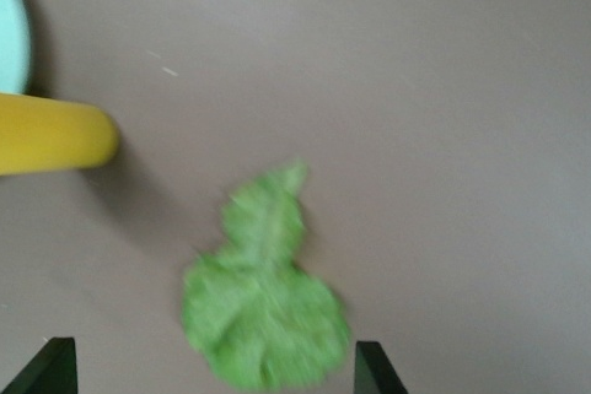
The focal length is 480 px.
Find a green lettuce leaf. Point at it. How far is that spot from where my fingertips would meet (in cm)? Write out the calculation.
Where the fingertips would meet: pixel (220, 351), depth ~ 16.4 cm
Green lettuce leaf: pixel (268, 327), depth ~ 34.0 cm
Ahead = object depth - fingertip depth = 34.0 - 16.4 = 17.6 cm
Right of the fingertips ~ 2.3 cm
Down from the fingertips ~ 4.7 cm
Total distance = sqrt(ahead**2 + right**2 + down**2) = sqrt(17.6**2 + 2.3**2 + 4.7**2) = 18.4 cm
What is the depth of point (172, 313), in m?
0.36
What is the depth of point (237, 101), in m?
0.34
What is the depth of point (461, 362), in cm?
32.4
